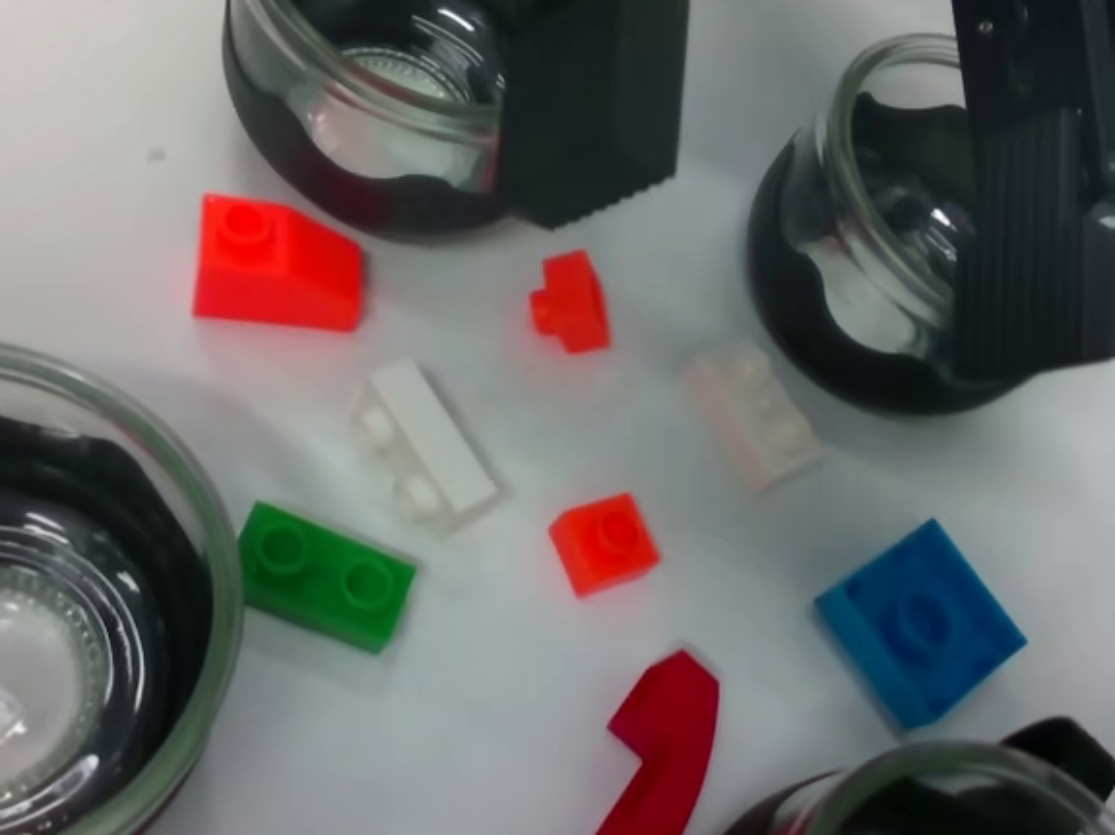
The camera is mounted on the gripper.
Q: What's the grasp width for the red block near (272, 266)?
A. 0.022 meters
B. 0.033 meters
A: A
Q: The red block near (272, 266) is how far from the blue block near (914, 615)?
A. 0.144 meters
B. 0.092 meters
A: A
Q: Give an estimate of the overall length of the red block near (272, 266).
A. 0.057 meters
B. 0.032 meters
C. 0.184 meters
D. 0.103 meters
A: B
